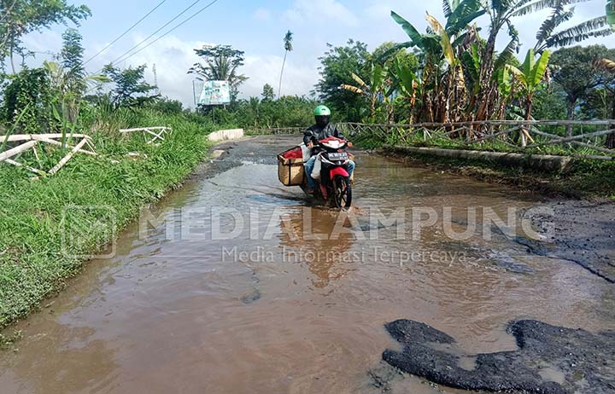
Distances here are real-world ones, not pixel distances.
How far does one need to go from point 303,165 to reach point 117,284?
14.2 feet

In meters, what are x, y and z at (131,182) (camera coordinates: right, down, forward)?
(-2.99, -0.24, 7.59)

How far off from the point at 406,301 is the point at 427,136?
13692 mm

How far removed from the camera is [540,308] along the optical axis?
3.49 metres

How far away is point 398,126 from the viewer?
19828 millimetres

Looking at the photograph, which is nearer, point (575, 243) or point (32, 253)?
point (32, 253)

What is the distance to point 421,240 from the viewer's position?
550 cm

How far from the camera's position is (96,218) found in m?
5.75

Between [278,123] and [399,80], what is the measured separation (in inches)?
1351

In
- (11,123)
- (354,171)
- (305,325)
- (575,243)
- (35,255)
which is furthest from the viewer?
(354,171)

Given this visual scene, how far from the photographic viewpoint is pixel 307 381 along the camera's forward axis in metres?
2.61

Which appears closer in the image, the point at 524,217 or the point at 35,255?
the point at 35,255

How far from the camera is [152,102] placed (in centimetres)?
2502

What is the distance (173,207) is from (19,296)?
4385 millimetres

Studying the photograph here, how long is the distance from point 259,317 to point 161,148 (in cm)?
915

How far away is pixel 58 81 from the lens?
11.1 metres

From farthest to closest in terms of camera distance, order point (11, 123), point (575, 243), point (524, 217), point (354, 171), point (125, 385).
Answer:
point (354, 171), point (11, 123), point (524, 217), point (575, 243), point (125, 385)

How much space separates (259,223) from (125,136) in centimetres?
765

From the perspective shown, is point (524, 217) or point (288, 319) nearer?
point (288, 319)

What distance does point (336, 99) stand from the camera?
121 feet

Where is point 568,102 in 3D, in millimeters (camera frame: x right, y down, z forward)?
(19014, -6877, 32438)

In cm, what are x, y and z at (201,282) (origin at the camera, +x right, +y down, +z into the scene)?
(-101, 82, 424)

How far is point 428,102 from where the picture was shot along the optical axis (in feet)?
58.5
